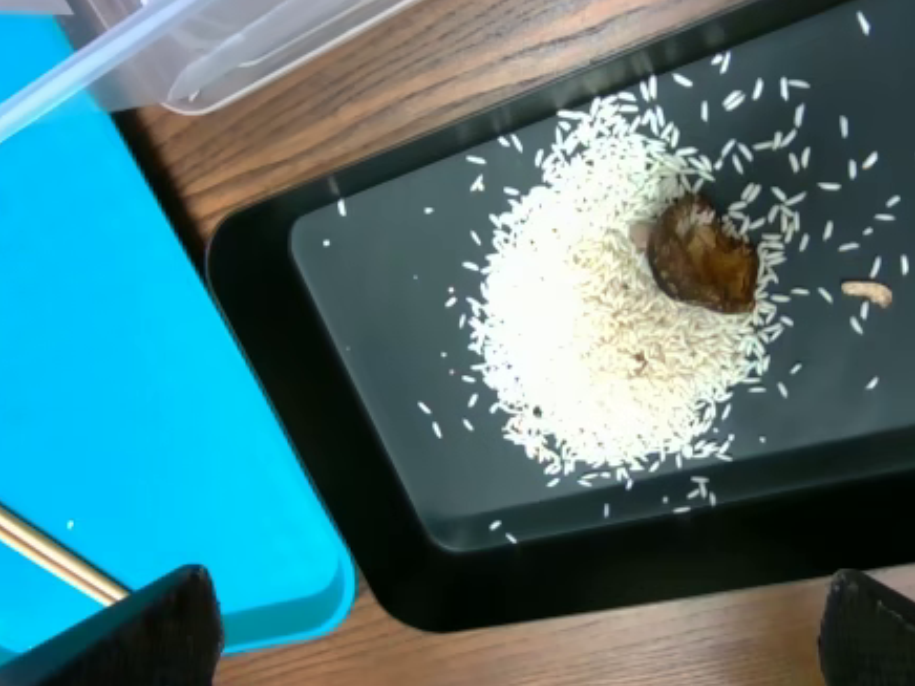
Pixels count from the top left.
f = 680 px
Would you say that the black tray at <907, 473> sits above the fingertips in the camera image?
Yes.

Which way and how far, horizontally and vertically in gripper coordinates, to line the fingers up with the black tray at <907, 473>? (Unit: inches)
To line the gripper up with the black tray at <907, 473> in its own frame, it should move 6in to the right and 3in down.

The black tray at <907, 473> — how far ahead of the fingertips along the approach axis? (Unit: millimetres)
To be level with the black tray at <907, 473>, the gripper must still advance 144mm.

